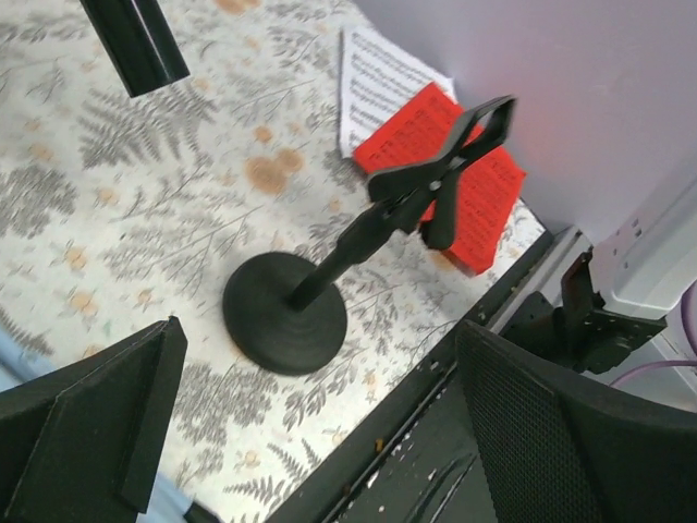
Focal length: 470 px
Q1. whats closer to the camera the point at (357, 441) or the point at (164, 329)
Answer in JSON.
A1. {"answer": "point at (164, 329)"}

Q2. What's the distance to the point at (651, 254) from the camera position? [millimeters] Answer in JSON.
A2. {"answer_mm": 351}

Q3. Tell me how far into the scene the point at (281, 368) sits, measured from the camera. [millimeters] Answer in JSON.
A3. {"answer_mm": 362}

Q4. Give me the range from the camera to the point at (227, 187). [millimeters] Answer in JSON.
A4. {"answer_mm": 430}

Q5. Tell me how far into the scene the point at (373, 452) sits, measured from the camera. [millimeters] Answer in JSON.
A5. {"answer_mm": 380}

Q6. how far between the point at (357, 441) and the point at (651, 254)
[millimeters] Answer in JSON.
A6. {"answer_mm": 263}

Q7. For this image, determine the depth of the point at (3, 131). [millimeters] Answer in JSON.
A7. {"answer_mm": 343}

